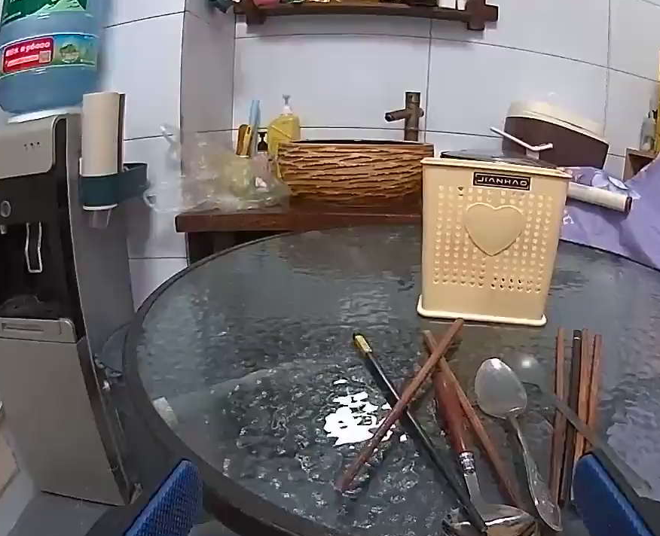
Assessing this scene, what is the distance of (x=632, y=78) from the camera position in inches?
47.90

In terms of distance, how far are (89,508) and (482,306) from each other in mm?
1141

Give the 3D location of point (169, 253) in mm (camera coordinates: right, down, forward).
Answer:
(-396, -43, 1098)

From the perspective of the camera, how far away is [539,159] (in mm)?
1021

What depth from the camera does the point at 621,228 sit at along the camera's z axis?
2.786ft

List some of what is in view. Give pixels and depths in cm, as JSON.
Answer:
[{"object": "bench", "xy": [255, 330], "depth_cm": 44.0}]

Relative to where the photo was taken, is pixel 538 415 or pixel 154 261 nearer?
pixel 538 415

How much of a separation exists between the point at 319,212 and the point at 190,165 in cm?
33.1

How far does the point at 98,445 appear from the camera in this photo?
37.14 inches

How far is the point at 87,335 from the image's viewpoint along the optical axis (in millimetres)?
906

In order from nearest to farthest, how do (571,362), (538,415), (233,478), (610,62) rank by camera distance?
(233,478)
(538,415)
(571,362)
(610,62)

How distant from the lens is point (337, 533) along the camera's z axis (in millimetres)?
200

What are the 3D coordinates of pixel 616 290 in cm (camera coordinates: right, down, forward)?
(38.6, 2.1, 54.1)

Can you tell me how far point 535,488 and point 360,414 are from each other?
13.3 centimetres

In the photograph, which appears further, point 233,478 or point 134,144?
point 134,144

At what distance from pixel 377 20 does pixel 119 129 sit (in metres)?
0.840

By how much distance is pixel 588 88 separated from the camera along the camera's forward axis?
125.1 cm

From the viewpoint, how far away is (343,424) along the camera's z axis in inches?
11.63
